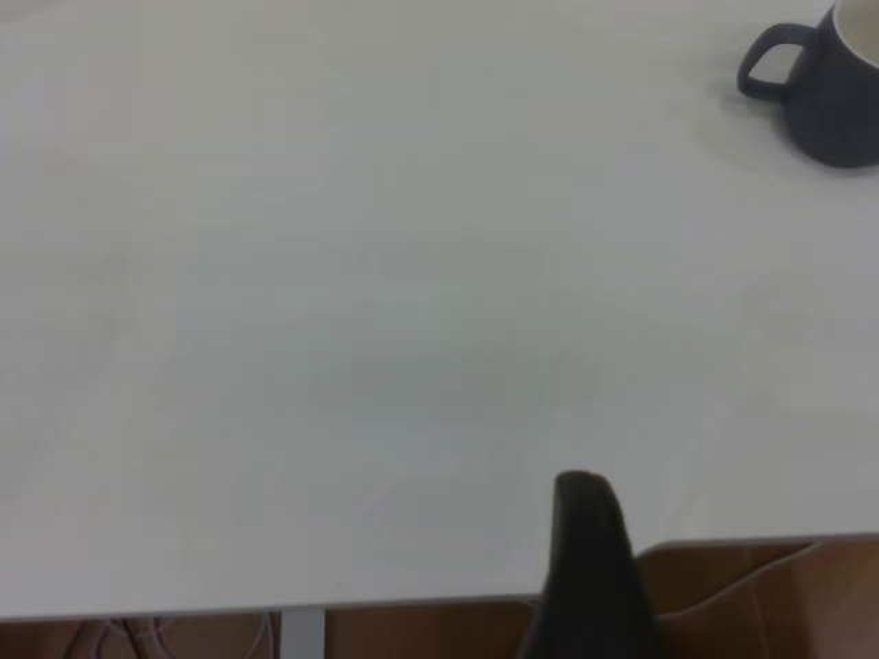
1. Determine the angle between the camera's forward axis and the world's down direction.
approx. 27°
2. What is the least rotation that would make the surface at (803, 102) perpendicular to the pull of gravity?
approx. 86°
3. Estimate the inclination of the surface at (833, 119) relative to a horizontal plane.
approx. 84°
